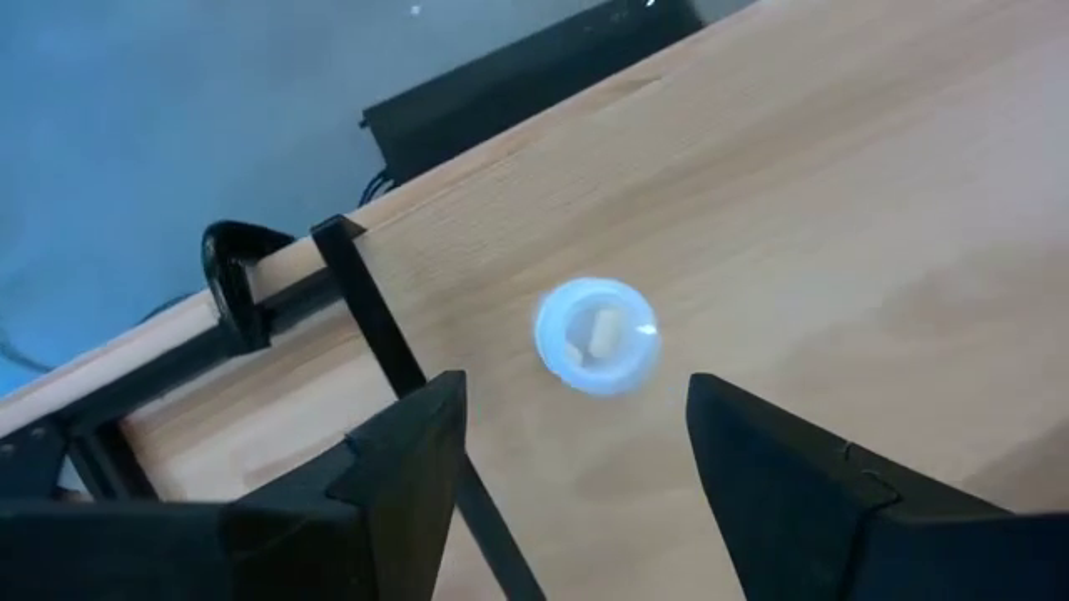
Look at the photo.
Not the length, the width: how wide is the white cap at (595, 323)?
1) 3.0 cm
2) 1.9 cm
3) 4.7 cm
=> 3) 4.7 cm
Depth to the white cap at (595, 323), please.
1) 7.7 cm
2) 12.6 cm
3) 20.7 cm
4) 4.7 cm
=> 3) 20.7 cm
